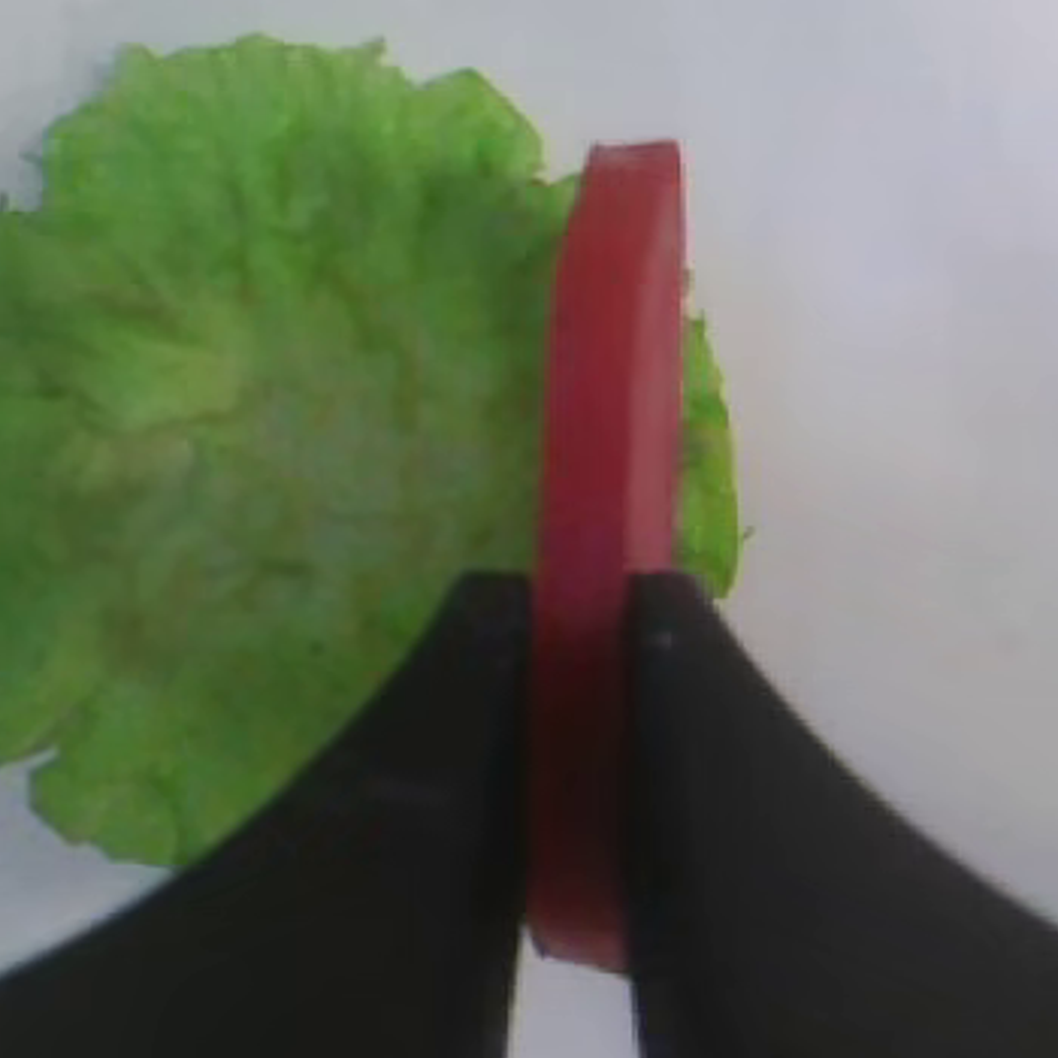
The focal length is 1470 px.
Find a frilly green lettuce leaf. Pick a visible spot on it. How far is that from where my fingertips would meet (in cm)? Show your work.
Where the fingertips would meet: pixel (576, 686), depth ≈ 12.2 cm
Frilly green lettuce leaf: pixel (216, 421), depth ≈ 23.4 cm
Ahead = object depth − fingertip depth = 23.4 − 12.2 = 11.2 cm
Right of the fingertips ≈ -5.7 cm
Down from the fingertips ≈ -1.9 cm
Straight-line distance = √(ahead² + right² + down²) = √(11.2² + (-5.7)² + (-1.9)²) = 12.7 cm
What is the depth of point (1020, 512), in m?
0.221
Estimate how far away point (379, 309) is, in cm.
23.2
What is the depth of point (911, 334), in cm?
21.9
